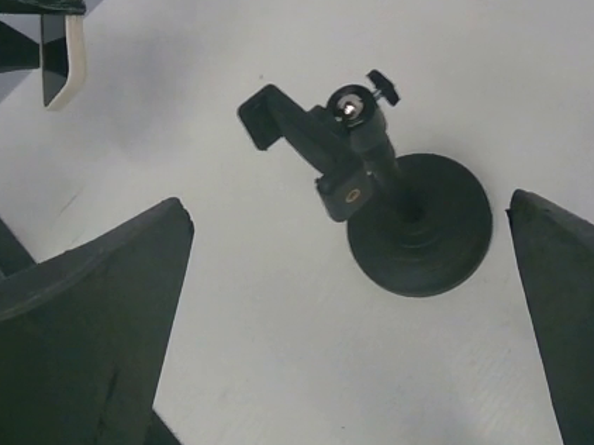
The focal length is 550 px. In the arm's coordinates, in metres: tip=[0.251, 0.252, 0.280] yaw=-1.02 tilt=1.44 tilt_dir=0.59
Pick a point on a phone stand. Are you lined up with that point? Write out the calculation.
Phone stand: pixel (414, 210)
Going straight down, the gripper lands at: (469, 366)
Offset right in the picture ≈ -0.025 m
Offset up in the picture ≈ 0.102 m
Picture right, in the arm's axes = (cos(yaw), sin(yaw)) = (cos(-1.02), sin(-1.02)) = (0.523, -0.852)
Picture up, in the arm's axes = (-sin(yaw), cos(yaw)) = (0.852, 0.523)
Move = offset right × picture right + offset up × picture up = -0.025 × (0.523, -0.852) + 0.102 × (0.852, 0.523) = (0.074, 0.075) m
New position = tip + move = (0.251, 0.252) + (0.074, 0.075) = (0.325, 0.327) m
Length of the move = √(0.074² + 0.075²) = 0.105 m
Lined up (within 0.02 m)? 0.105 ≥ 0.02, so no
